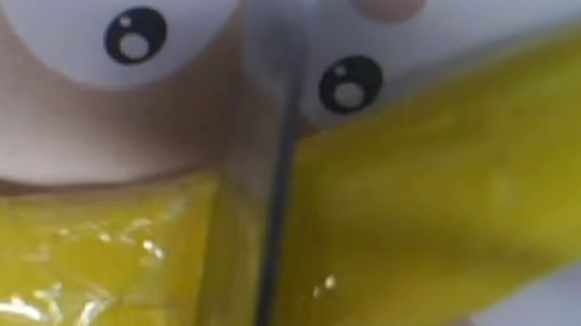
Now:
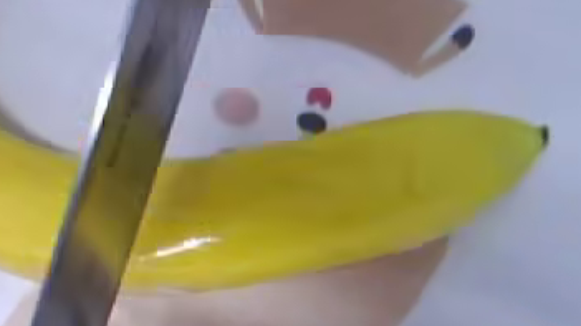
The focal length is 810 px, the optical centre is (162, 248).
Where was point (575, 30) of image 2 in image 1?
out of view
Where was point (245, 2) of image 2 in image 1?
out of view
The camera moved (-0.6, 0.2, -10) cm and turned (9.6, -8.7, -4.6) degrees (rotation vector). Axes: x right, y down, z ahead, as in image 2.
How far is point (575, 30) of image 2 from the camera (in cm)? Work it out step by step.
Match in image 1: out of view, so can't triangulate
Estimated depth ~ 22.0 cm
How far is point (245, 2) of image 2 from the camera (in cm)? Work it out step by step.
Match in image 1: out of view, so can't triangulate
Estimated depth ~ 23.3 cm
